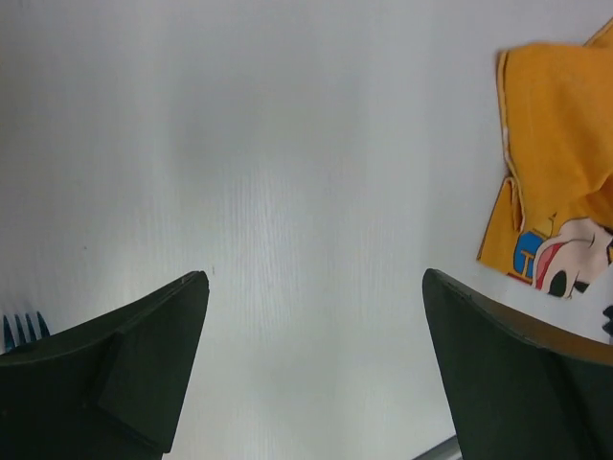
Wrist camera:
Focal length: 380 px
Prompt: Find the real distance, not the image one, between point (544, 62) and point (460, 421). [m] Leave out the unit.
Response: 0.484

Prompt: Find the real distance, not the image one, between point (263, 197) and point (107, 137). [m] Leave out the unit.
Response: 0.112

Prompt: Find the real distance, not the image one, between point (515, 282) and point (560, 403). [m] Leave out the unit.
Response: 0.495

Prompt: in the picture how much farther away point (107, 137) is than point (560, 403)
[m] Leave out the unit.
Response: 0.165

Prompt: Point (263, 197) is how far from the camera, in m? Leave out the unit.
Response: 0.290

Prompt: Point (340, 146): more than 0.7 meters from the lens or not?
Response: No

